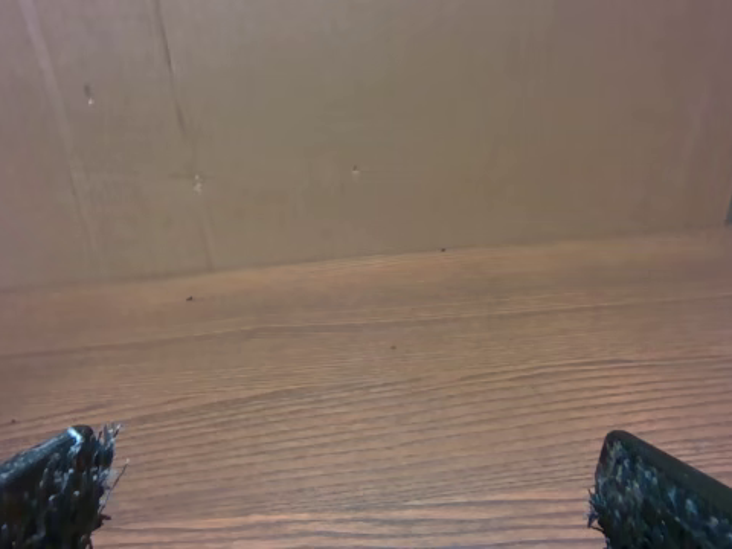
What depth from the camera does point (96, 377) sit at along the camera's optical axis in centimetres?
44.7

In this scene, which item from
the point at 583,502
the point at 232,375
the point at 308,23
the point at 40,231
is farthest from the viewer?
the point at 40,231

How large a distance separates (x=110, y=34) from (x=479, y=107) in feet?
1.363

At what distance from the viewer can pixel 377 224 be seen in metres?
0.627

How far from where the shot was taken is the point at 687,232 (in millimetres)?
631

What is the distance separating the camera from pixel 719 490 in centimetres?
7.0

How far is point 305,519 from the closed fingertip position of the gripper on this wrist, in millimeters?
234

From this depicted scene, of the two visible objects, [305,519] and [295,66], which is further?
[295,66]

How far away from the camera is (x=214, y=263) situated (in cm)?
64.1

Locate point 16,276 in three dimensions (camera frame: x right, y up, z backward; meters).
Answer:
(-0.458, -0.003, -0.636)

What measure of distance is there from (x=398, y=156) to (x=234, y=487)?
0.409m

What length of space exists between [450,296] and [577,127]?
0.852ft

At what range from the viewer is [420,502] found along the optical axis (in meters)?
0.302

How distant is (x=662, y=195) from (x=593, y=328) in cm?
28.3

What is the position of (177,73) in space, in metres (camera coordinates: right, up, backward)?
(-0.210, 0.224, -0.545)

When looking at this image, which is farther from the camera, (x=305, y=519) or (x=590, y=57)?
(x=590, y=57)

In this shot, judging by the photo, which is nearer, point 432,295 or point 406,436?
point 406,436

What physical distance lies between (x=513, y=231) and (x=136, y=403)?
0.473 meters

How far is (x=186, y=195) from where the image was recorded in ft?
1.978

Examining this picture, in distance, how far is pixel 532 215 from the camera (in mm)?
630

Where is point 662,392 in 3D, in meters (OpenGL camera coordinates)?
(0.222, -0.089, -0.372)

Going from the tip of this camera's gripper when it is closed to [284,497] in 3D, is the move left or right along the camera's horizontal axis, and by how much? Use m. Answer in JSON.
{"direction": "left", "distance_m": 0.050}

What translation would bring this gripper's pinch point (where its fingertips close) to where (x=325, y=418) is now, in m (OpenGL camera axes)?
(-0.029, -0.075, -0.280)

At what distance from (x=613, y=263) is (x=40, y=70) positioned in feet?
2.235

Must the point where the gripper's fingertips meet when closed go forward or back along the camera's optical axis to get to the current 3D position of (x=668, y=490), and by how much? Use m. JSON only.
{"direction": "back", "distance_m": 0.019}

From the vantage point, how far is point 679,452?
321 millimetres

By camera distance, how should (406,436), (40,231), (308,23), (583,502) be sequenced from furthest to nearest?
1. (40,231)
2. (308,23)
3. (406,436)
4. (583,502)
